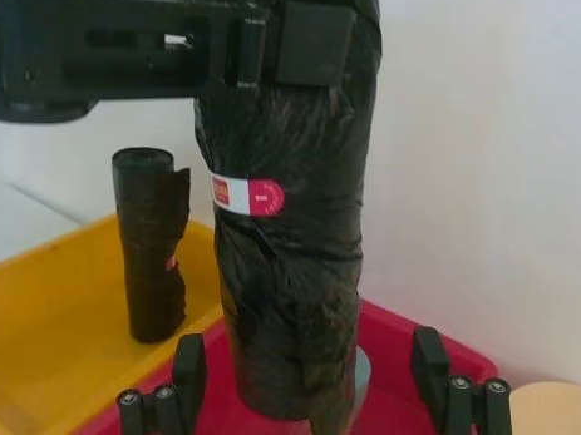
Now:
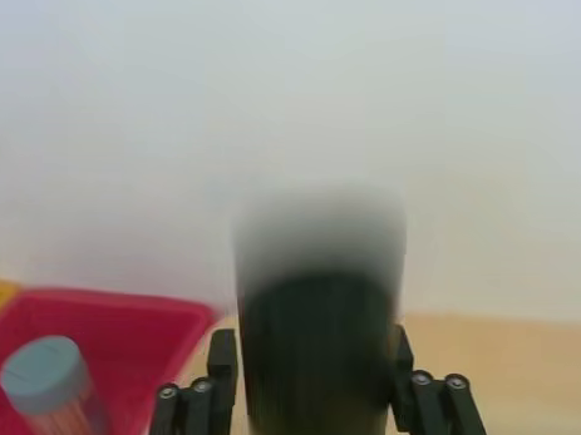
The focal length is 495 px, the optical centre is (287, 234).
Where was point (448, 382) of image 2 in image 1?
on the gripper
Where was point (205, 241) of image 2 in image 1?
[469, 266]
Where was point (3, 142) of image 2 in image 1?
hidden
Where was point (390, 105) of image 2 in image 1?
out of view
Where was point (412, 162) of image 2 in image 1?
out of view
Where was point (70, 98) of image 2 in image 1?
[394, 95]
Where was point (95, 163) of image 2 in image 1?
[387, 161]
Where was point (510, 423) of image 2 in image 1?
out of view
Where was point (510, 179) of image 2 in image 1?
out of view
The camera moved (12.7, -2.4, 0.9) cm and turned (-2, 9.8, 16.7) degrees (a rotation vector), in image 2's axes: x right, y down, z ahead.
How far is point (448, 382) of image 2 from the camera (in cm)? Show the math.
In image 1: it moves with the camera, so can't triangulate
Estimated depth ~ 14.7 cm
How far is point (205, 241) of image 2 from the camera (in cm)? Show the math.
In image 1: (469, 266)
Lens distortion: small
With the camera's turn undone = (469, 266) rotated by (2, -9.8, -16.7) degrees = (378, 209)
Disparity in x = 378 - 205 = 173 px
Pixels from centre = 378 - 287 = 91 px
Depth = (focal length * move right - pixels from centre * move ahead) / disparity = (495 * 12.7 - 91 * 0.9) / 173 = (6286.5 - 81.9) / 173 = 6204.6 / 173 = 35.9 cm
